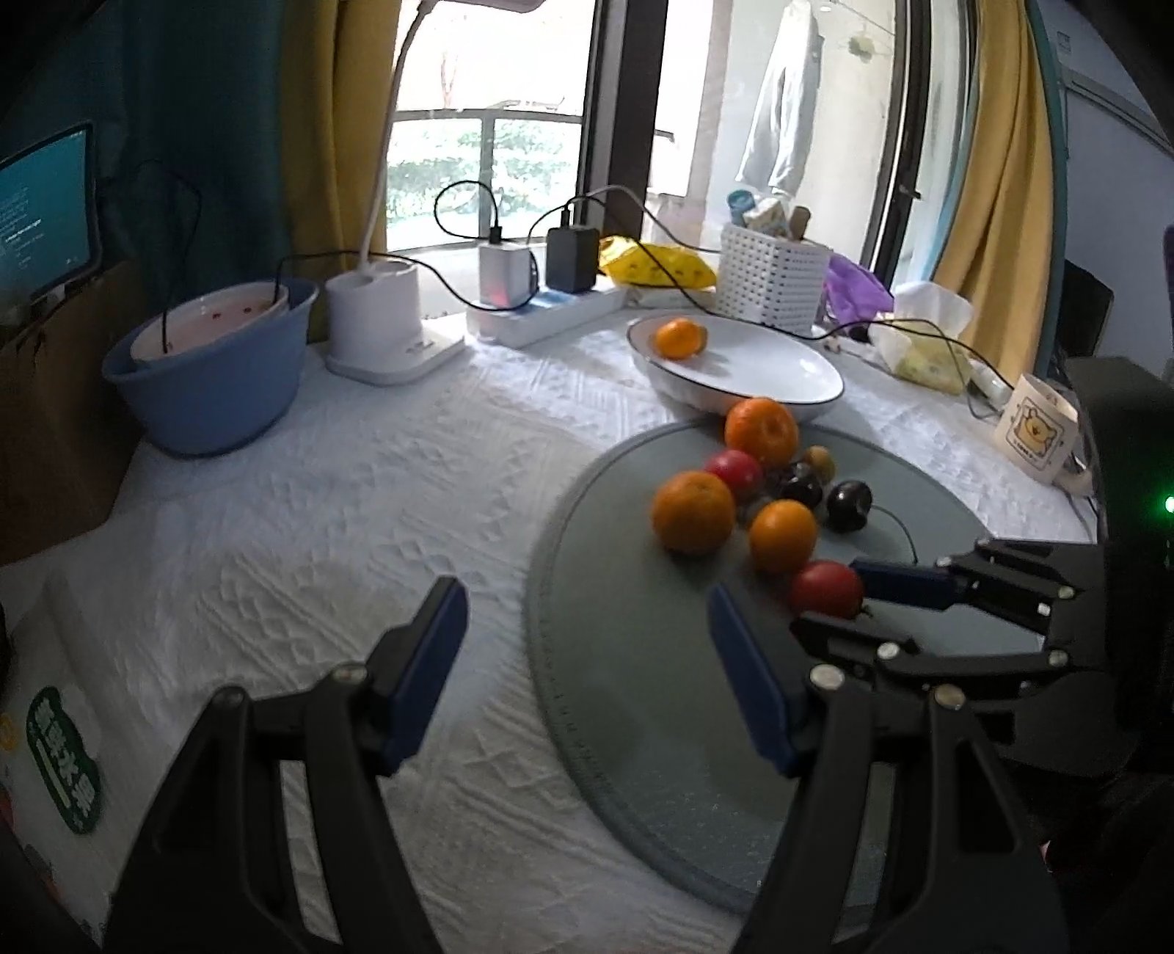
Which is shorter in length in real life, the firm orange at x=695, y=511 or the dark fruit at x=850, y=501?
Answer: dark fruit
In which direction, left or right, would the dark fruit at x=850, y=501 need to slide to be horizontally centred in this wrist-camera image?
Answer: left
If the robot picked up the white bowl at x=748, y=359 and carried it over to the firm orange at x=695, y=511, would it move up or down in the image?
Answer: down
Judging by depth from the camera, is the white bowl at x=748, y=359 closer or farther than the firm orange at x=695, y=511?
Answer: farther
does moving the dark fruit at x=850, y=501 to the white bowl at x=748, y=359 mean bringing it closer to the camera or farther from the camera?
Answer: farther
